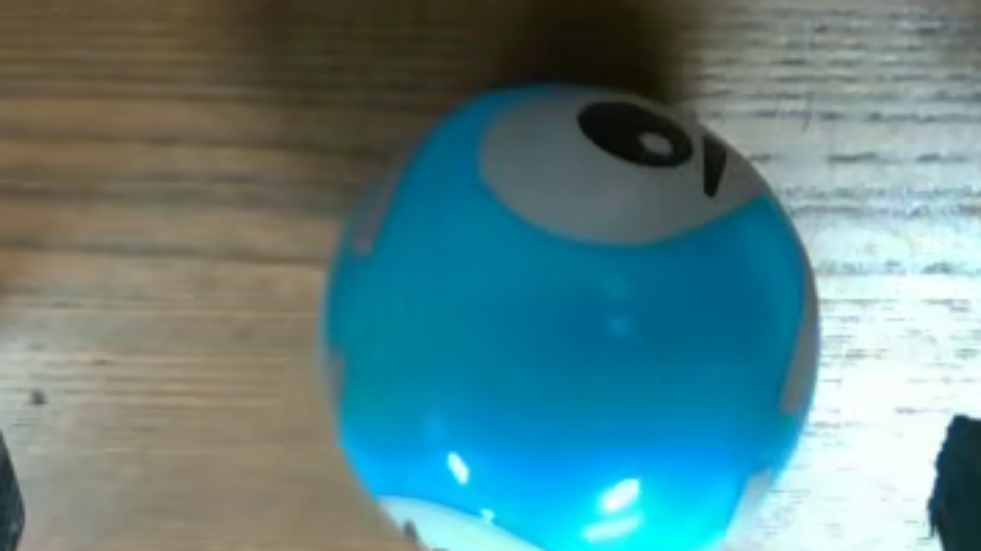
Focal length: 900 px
The real width of the blue ball is roughly 0.055 m.
The blue ball has a depth from the camera of 0.088 m.
